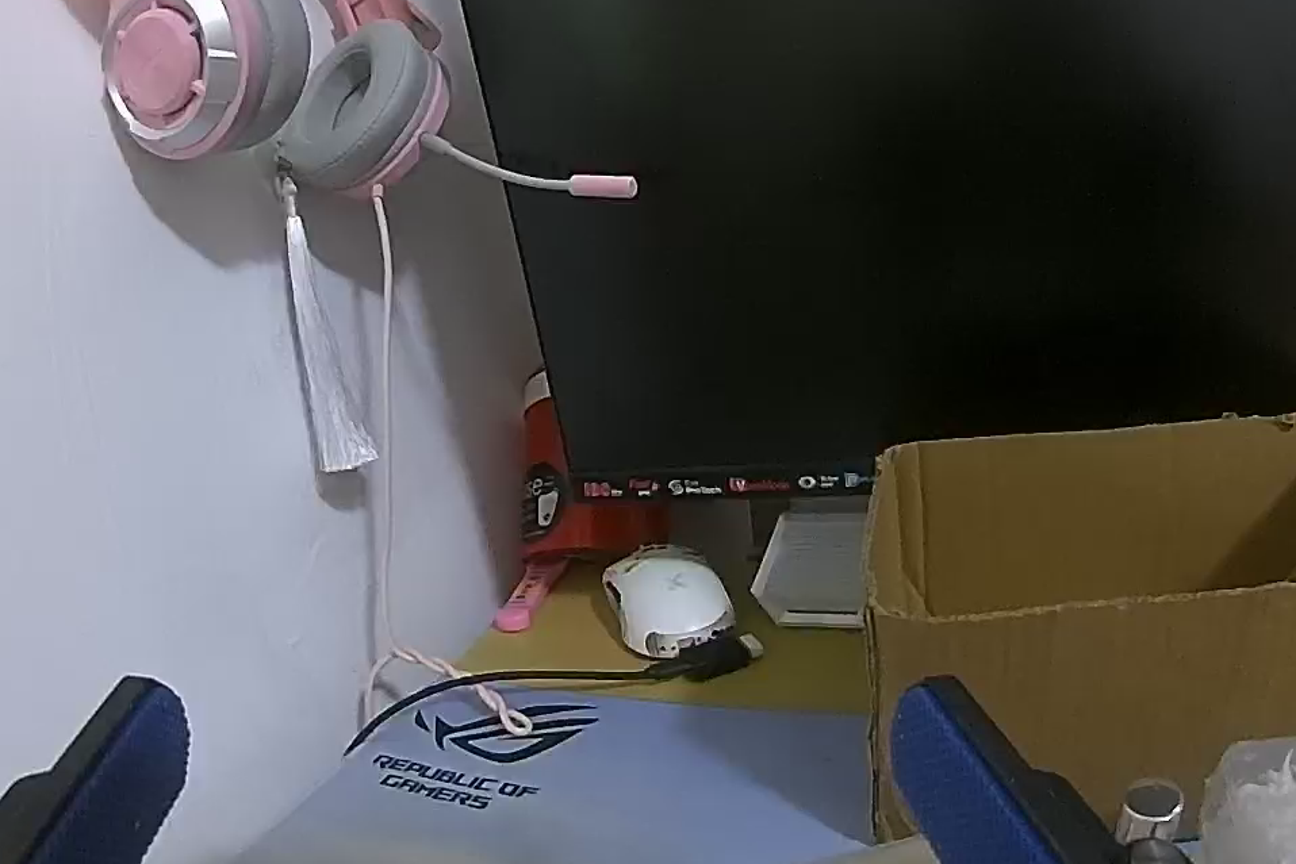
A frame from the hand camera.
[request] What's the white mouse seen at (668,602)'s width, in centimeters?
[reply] Close to 6.0 centimeters.
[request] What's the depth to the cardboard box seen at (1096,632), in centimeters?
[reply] About 19.9 centimeters.
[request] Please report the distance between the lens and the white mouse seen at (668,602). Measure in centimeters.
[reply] It's about 45.1 centimeters away.
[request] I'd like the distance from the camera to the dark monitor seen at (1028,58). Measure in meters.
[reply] Somewhere near 0.275 meters.
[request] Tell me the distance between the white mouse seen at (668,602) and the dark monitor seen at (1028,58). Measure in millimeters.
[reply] Roughly 329 millimeters.
